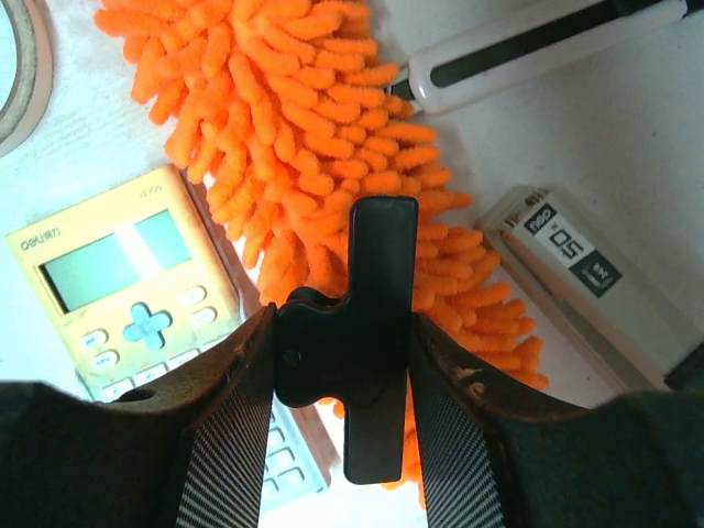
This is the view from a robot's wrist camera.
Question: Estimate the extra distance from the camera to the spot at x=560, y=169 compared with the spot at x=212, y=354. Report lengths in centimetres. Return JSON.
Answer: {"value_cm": 9.3}

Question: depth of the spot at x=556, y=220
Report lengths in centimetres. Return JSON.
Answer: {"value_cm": 16.8}

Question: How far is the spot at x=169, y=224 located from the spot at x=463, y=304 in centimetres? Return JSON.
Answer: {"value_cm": 12.4}

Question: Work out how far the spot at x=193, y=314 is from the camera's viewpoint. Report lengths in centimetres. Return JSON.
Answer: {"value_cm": 18.4}

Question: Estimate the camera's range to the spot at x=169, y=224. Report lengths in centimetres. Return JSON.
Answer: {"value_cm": 18.0}

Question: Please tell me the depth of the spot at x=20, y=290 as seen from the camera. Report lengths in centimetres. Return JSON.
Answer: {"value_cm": 19.5}

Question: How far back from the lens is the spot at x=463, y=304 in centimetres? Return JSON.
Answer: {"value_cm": 17.2}

